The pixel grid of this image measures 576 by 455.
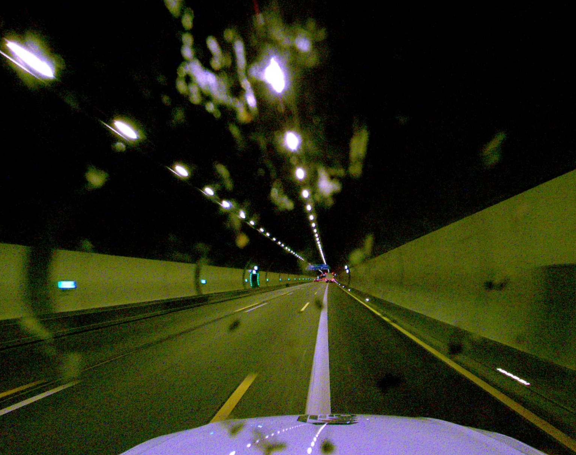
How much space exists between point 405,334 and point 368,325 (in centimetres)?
220

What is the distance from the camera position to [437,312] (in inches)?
452

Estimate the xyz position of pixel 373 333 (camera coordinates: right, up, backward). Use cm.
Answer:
(232, -281, -936)

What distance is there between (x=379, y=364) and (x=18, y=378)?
573 centimetres

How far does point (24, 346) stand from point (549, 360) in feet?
35.7

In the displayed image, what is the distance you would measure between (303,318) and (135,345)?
6.69m

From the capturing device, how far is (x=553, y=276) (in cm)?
577

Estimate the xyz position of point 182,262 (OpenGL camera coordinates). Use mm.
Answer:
(-9074, -3111, -32696)

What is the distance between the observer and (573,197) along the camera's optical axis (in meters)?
5.30

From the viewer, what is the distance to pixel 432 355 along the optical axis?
6.49 m

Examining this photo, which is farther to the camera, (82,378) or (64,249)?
(64,249)

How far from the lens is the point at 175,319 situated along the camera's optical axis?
14.2 meters

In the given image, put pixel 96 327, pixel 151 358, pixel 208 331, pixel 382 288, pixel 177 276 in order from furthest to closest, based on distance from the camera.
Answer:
pixel 177 276
pixel 382 288
pixel 96 327
pixel 208 331
pixel 151 358

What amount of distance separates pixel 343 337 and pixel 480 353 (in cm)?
356

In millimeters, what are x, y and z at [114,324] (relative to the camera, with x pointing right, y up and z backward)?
(-5853, -3322, -12704)

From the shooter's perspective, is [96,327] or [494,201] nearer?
[494,201]

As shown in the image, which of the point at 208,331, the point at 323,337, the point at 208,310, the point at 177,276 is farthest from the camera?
the point at 177,276

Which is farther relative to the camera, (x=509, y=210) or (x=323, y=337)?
(x=323, y=337)

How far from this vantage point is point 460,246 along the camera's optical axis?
10114 mm

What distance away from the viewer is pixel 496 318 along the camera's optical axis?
7488 mm

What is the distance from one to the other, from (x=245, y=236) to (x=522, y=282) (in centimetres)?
3808

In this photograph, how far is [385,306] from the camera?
17.3 m

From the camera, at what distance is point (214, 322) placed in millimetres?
12901
